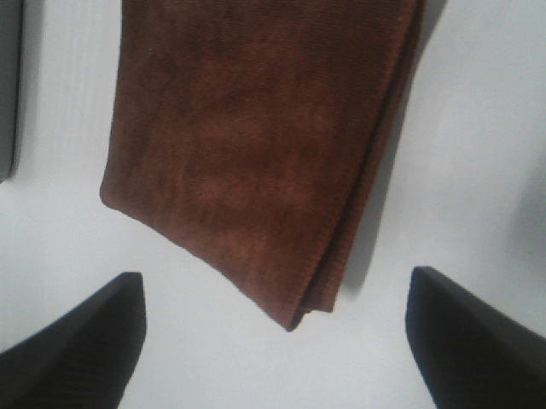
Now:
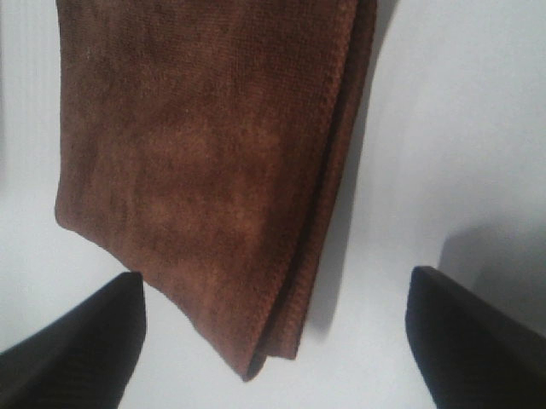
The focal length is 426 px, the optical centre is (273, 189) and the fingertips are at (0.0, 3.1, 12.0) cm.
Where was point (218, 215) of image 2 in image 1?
[269, 190]
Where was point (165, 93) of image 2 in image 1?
[226, 86]
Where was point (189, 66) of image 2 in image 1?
[252, 63]
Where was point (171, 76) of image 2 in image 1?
[232, 71]
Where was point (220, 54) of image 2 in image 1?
[285, 53]
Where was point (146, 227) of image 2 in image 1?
[195, 203]
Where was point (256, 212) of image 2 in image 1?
[307, 185]
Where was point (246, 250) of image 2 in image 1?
[295, 218]
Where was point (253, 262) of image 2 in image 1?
[302, 228]
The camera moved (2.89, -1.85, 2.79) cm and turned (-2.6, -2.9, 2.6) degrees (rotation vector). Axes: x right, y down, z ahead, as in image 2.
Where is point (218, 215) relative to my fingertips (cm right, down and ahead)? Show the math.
Same point in image 1: (269, 190)
Lens distortion: small
With the camera's turn undone = (269, 190) rotated by (2.6, 2.9, -2.6) degrees = (290, 170)
Disparity in x = 290 - 218 = 72 px
Pixels from centre = 290 - 273 = 17 px
Depth = (focal length * move right - pixels from centre * move ahead) / disparity = (426 * 2.89 - 17 * 2.79) / 72 = (1231.14 - 47.43) / 72 = 1183.71 / 72 = 16.4 cm
Right of the camera = (x - centre x) * depth / focal length = (218 - 273) * 16.4 / 426 = -2.1 cm
Down from the camera = (y - centre y) * depth / focal length = (215 - 189) * 16.4 / 426 = 1.0 cm
Offset = (right, down, depth) - fingertips = (-2.1, 1.0, 16.4) - (0.0, 3.1, 12.0) = (-2.1, -2.1, 4.4) cm
If I closed now, would that point be between the fingertips? no
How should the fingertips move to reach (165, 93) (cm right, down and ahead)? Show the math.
Same point in image 1: (226, 86)
Lens distortion: small
With the camera's turn undone = (226, 86) rotated by (2.6, 2.9, -2.6) degrees = (242, 68)
Disparity in x = 242 - 165 = 77 px
Pixels from centre = 242 - 273 = -31 px
Depth = (focal length * move right - pixels from centre * move ahead) / disparity = (426 * 2.89 - (-31) * 2.79) / 77 = (1231.14 - (-86.49)) / 77 = 1317.63 / 77 = 17.1 cm
Right of the camera = (x - centre x) * depth / focal length = (165 - 273) * 17.1 / 426 = -4.3 cm
Down from the camera = (y - centre y) * depth / focal length = (93 - 189) * 17.1 / 426 = -3.9 cm
Offset = (right, down, depth) - fingertips = (-4.3, -3.9, 17.1) - (0.0, 3.1, 12.0) = (-4.3, -7.0, 5.1) cm
If I closed now, would that point be between the fingertips? no
